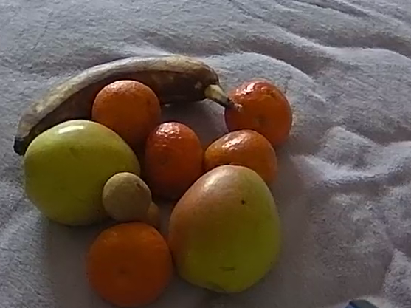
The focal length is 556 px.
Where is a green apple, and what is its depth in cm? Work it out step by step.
Location: (77, 172)
Edge pixels: (41, 214), (108, 128)
Apparent size = sqrt((108 - 41)**2 + (214 - 128)**2) = 109 px
Real size ~ 6.5 cm
Distance = focal length * real size / apparent size = 556 * 6.5 / 109 = 33.2 cm
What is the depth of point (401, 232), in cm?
34.7
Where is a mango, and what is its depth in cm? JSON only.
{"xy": [225, 230], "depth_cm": 29.1}
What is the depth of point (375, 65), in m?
0.46
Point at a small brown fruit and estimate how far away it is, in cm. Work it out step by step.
Location: (126, 198)
Edge pixels: (101, 198), (151, 196)
Apparent size = sqrt((151 - 101)**2 + (198 - 196)**2) = 50 px
Real size ~ 2.8 cm
Distance = focal length * real size / apparent size = 556 * 2.8 / 50 = 31.1 cm
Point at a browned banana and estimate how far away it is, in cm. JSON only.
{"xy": [138, 69], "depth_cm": 39.6}
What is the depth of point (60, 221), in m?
0.33
